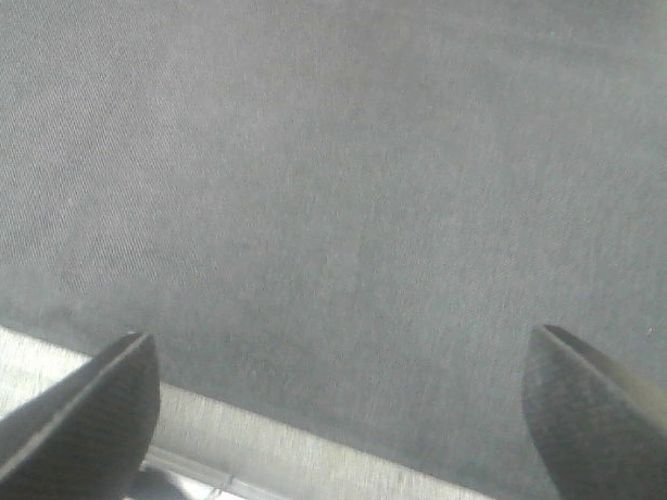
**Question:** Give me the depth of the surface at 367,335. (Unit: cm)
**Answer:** 32.3 cm

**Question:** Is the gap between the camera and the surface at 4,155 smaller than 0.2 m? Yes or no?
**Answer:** no

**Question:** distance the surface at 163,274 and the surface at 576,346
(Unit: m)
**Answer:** 0.283 m

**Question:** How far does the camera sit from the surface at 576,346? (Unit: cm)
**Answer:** 10.5 cm

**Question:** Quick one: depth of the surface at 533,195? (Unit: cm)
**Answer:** 34.2 cm

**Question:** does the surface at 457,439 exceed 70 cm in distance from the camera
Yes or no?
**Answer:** no

